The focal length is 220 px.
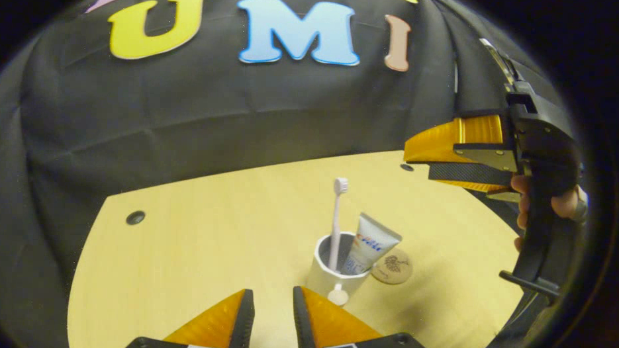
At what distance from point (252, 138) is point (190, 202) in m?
0.309

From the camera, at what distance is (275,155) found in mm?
727

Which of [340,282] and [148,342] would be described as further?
[340,282]

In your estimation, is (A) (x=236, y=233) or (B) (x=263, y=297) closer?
(B) (x=263, y=297)

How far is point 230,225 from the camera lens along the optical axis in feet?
1.403

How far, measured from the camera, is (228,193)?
1.782 feet

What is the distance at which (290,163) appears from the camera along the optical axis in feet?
2.422

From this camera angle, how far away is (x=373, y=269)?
34.6 centimetres

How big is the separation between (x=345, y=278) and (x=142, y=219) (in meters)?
0.499

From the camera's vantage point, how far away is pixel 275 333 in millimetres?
218

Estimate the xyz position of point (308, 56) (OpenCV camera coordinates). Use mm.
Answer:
(21, -438, 596)

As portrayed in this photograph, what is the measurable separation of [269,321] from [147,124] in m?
0.681

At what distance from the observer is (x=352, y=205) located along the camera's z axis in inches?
21.14

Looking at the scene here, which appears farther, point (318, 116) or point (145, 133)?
point (318, 116)

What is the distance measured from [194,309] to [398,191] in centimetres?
62.5

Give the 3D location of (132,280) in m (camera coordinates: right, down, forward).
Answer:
(-0.321, 0.218, 0.240)

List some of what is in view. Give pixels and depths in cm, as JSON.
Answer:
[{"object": "toothpaste tube", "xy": [370, 249], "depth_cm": 20.5}, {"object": "round coaster", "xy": [393, 268], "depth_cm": 34.7}, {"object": "white cup", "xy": [324, 270], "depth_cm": 23.4}, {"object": "wooden desktop", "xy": [187, 250], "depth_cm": 34.1}, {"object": "toothbrush", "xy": [334, 245], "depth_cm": 27.8}]

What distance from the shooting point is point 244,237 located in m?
0.398
